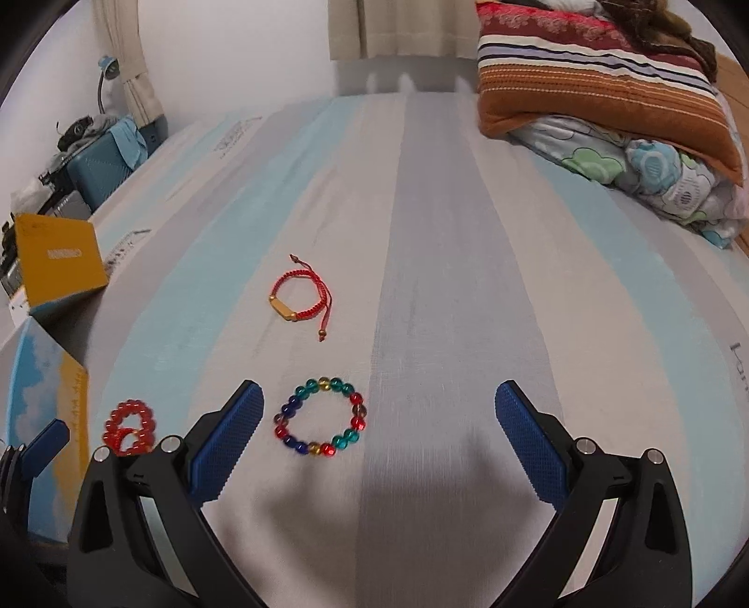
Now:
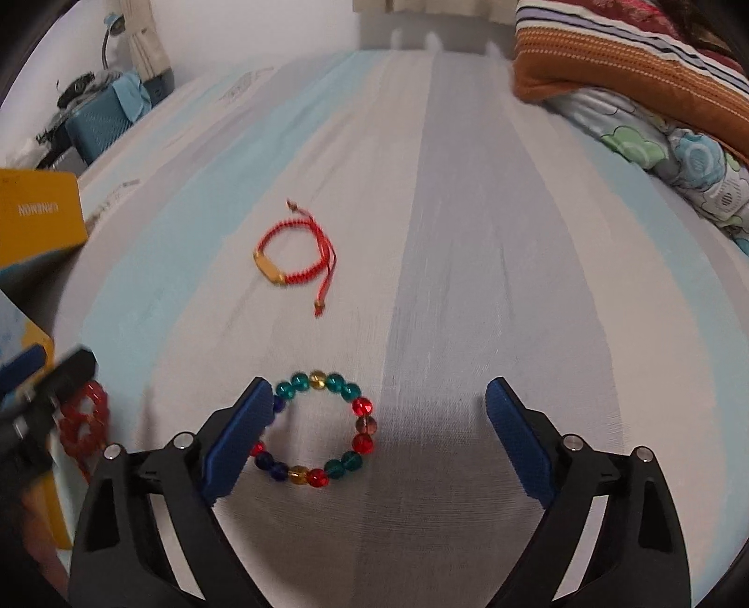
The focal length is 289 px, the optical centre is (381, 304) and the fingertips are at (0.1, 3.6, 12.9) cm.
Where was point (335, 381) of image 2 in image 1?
[336, 383]
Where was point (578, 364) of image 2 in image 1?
[515, 359]
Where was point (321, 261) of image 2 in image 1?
[321, 302]
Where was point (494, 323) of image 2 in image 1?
[447, 335]
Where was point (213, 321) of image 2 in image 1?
[243, 348]
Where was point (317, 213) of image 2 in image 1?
[314, 264]
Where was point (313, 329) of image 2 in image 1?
[319, 349]
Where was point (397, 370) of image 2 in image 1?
[379, 372]
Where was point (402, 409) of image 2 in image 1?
[384, 397]
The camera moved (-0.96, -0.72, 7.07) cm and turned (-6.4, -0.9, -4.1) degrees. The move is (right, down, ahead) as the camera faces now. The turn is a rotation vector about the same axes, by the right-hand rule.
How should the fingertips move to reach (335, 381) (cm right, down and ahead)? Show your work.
In image 1: (336, 383)
Lens distortion: small
With the camera's turn undone = (336, 383) rotated by (6.4, 0.9, 4.1) degrees = (337, 346)
Parallax in y = 346 - 381 = -35 px
Pixels from centre = 346 - 304 = 42 px
Depth = (focal length * move down - pixels from centre * move ahead) / parallax = (289 * (-0.72) - 42 * 7.07) / (-35) = (-208.08 - 296.94) / (-35) = -505.02 / (-35) = 14.4 cm
Right of the camera: about -2.4 cm
Down from the camera: about 4.0 cm
Offset = (right, down, depth) - fingertips = (-2.4, 4.0, 14.4) - (0.1, 3.6, 12.9) = (-2.5, 0.4, 1.5) cm
Would closing now pinch that exact spot? maybe
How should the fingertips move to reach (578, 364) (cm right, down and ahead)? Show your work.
In image 1: (515, 359)
Lens distortion: too large to triangulate
Estimated depth: about 14.6 cm
Right of the camera: about 12.2 cm
Down from the camera: about 3.7 cm
Offset = (right, down, depth) - fingertips = (12.2, 3.7, 14.6) - (0.1, 3.6, 12.9) = (12.1, 0.1, 1.7) cm
Would closing now pinch that exact spot? no
